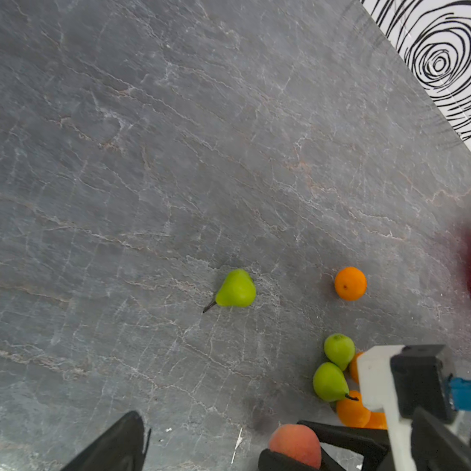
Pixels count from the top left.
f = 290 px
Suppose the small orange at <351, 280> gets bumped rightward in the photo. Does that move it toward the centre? No.
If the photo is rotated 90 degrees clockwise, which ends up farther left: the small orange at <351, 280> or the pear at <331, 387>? The pear.
